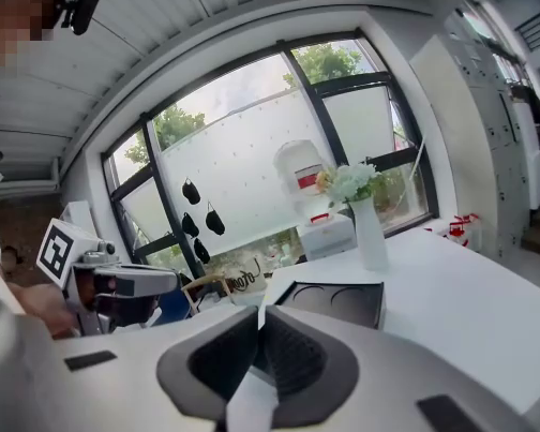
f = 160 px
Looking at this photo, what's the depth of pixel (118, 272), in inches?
5.5 inches

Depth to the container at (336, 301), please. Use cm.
31.9 centimetres

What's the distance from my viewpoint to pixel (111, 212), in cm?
157.9 centimetres

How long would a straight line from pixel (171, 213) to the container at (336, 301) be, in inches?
67.0 inches

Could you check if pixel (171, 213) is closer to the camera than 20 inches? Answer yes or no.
no

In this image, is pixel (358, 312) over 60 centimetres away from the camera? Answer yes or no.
no

